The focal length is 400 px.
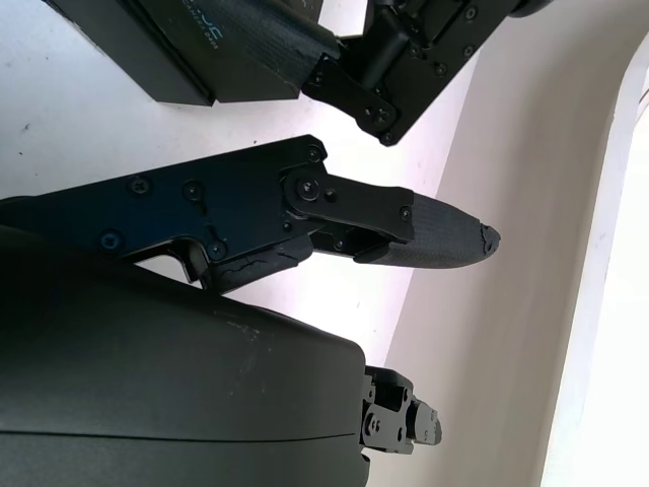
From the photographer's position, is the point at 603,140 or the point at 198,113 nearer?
the point at 198,113

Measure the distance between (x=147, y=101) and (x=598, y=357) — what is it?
2.250ft

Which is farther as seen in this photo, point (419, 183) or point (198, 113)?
point (419, 183)

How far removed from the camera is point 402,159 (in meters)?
0.527

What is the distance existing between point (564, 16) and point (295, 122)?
729mm

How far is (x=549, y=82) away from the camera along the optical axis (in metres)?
0.727

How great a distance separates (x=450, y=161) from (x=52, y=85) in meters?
0.654

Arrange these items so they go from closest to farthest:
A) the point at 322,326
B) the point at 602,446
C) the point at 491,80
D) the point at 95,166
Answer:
the point at 95,166
the point at 322,326
the point at 602,446
the point at 491,80

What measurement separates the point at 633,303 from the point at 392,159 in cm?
45.9

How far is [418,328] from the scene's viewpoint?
0.621 metres

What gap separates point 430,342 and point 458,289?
9.7cm

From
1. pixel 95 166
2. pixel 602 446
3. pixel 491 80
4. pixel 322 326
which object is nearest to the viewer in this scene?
pixel 95 166

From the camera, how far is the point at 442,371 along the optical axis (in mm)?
619

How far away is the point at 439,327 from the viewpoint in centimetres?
62.6

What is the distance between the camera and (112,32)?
5.97 inches

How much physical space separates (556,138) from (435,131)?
0.243m

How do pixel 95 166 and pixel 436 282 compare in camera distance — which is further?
pixel 436 282

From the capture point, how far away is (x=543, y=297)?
0.637m

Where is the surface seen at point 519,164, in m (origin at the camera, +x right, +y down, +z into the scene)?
(0.329, -0.140, 0.700)

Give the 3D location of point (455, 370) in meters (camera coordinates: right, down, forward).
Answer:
(0.192, 0.197, 0.620)

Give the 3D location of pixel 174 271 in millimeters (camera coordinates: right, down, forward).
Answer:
(-86, 15, 217)

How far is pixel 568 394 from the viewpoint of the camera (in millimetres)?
530

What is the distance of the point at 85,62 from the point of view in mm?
164
